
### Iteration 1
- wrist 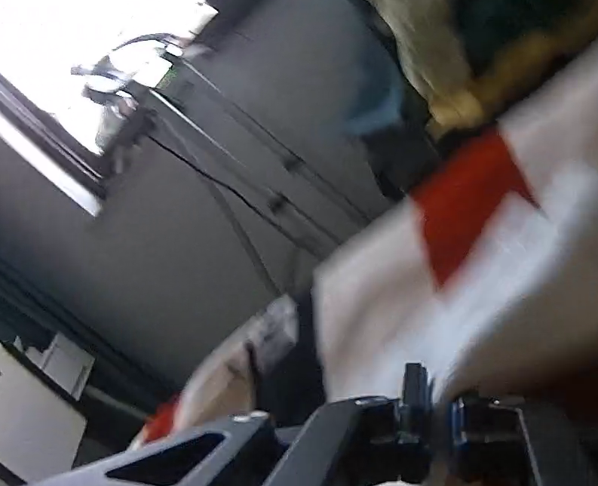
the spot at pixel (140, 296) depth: 6.3 feet
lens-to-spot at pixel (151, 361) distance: 6.7 feet

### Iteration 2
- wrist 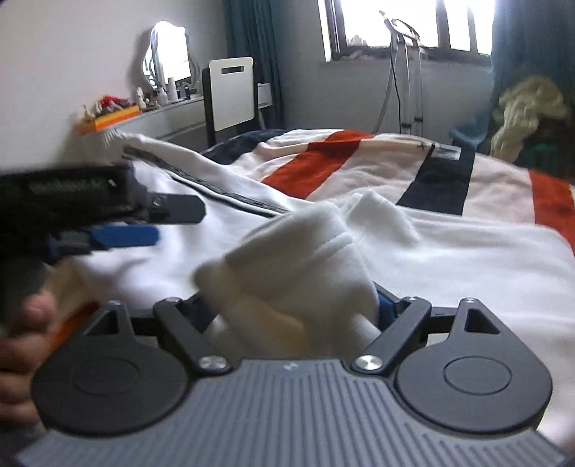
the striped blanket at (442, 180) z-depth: 1.3 feet
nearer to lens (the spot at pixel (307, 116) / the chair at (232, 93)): The chair at (232, 93)
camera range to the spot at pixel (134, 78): 4.1 feet
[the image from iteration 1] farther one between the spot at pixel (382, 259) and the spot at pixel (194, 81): The spot at pixel (194, 81)
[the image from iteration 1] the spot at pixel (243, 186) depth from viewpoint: 5.0 feet
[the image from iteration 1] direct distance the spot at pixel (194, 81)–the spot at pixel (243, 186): 1.0 feet
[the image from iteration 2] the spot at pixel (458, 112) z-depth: 3.9 feet
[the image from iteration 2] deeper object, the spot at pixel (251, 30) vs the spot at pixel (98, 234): The spot at pixel (251, 30)
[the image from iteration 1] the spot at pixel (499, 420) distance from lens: 0.3 feet
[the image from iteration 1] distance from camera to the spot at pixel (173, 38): 5.1 feet
